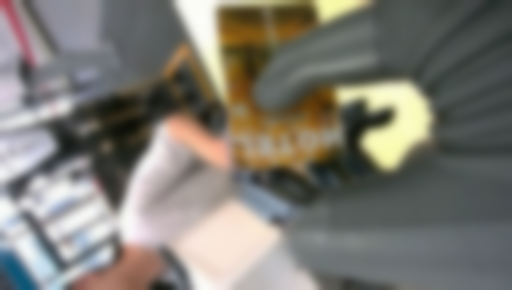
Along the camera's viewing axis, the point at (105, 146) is 5.5 ft out.
